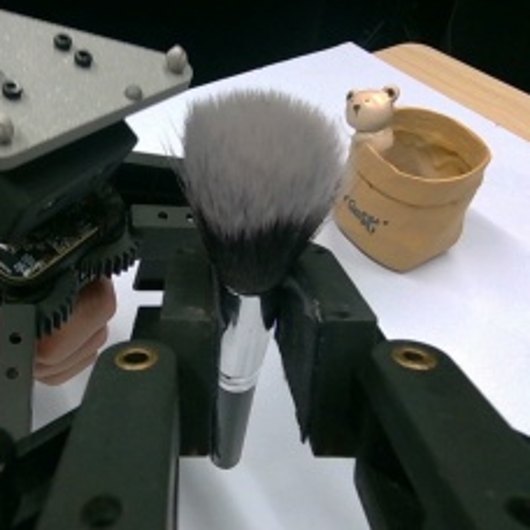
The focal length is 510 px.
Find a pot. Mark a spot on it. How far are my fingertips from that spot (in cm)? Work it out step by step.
Where the fingertips would meet: pixel (243, 279), depth ≈ 11.2 cm
Pot: pixel (412, 187), depth ≈ 27.6 cm
Ahead = object depth − fingertip depth = 27.6 − 11.2 = 16.4 cm
Right of the fingertips ≈ 10.6 cm
Down from the fingertips ≈ -4.1 cm
Distance = √(ahead² + right² + down²) = √(16.4² + 10.6² + (-4.1)²) = 20.0 cm
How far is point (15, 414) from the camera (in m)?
0.125
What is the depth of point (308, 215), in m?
0.078
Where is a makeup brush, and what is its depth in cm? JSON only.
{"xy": [252, 194], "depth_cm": 7.7}
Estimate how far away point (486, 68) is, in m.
1.370
